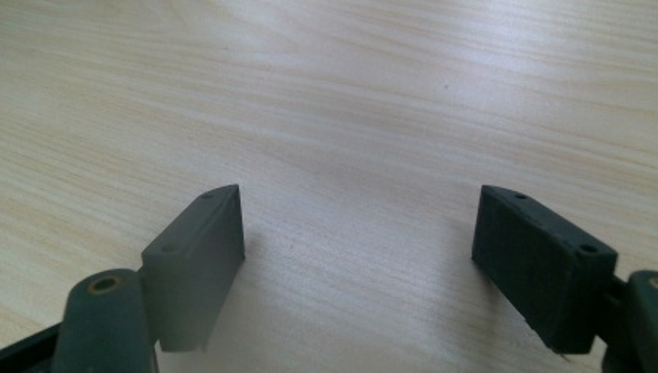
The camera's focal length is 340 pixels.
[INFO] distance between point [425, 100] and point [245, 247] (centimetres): 9.5
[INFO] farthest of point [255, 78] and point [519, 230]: point [255, 78]
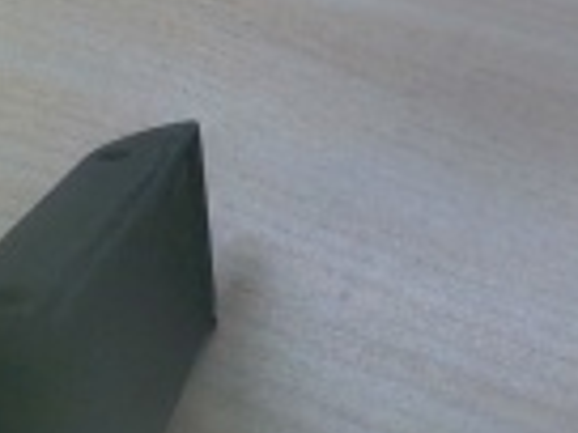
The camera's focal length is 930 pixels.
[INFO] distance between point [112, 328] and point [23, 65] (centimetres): 6.9
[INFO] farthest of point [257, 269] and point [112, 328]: point [257, 269]
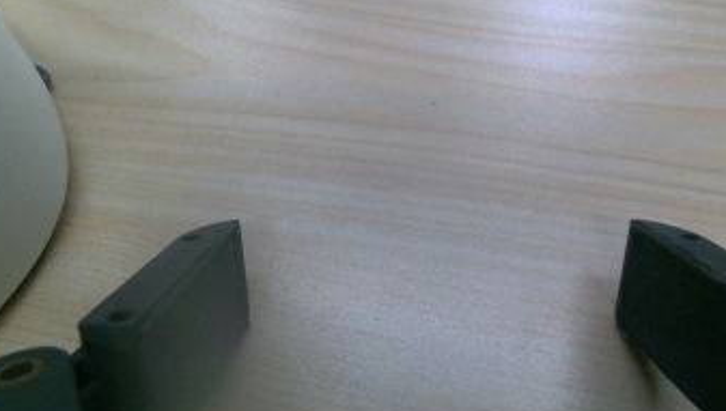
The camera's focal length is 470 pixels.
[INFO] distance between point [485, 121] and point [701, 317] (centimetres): 8.0
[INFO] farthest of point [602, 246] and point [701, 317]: point [602, 246]
